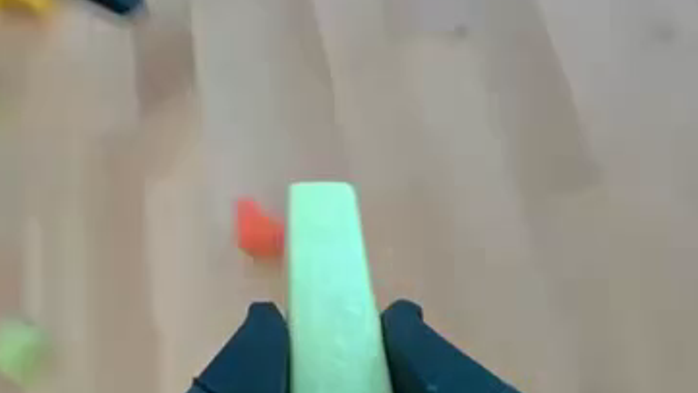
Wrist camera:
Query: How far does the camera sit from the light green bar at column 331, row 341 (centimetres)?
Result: The light green bar at column 331, row 341 appears at a camera distance of 9.2 cm.
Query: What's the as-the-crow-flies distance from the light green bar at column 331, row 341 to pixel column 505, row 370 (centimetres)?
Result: The distance from the light green bar at column 331, row 341 to pixel column 505, row 370 is 28.2 cm.
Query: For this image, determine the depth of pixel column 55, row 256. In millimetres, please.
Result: From the lens, pixel column 55, row 256 is about 414 mm away.
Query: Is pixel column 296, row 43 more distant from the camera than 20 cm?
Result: yep
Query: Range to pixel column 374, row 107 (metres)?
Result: Pixel column 374, row 107 is at a depth of 0.430 m.
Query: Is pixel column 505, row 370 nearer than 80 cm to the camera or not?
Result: yep
